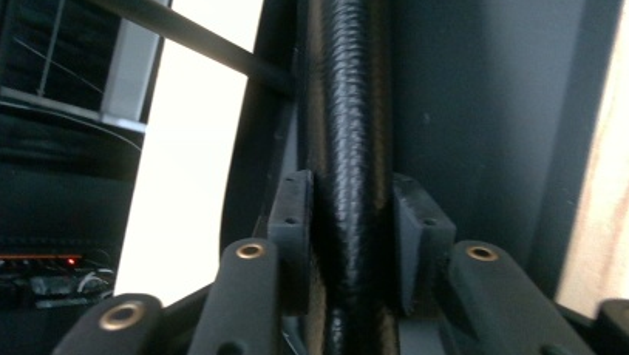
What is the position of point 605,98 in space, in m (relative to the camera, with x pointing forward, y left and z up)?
(0.109, -0.095, 0.026)

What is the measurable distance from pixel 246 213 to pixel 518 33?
0.151 m

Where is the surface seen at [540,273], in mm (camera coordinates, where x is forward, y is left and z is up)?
(113, -77, -33)

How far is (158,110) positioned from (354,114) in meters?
0.295

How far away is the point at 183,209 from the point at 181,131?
71mm

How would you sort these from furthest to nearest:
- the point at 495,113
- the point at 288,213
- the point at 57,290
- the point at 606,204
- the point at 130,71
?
1. the point at 57,290
2. the point at 130,71
3. the point at 495,113
4. the point at 606,204
5. the point at 288,213

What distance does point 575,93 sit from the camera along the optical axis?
0.114m

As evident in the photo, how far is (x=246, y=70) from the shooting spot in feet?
0.544

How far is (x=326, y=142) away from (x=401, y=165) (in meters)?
0.059

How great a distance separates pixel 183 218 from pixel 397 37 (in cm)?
21.4

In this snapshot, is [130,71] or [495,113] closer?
[495,113]

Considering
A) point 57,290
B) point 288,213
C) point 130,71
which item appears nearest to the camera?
point 288,213

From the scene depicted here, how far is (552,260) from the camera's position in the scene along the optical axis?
11.1cm

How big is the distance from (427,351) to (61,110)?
4.922 ft

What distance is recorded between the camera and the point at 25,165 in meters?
1.209

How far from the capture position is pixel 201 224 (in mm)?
257

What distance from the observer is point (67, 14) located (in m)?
1.285

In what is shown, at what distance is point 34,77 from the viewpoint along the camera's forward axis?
122.4 centimetres

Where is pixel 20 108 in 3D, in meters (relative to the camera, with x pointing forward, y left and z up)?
(1.225, 1.081, 0.253)

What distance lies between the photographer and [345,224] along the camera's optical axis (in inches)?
3.64

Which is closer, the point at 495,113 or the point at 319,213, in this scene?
the point at 319,213

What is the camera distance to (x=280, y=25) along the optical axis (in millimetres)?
193

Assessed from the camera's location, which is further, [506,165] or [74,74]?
[74,74]
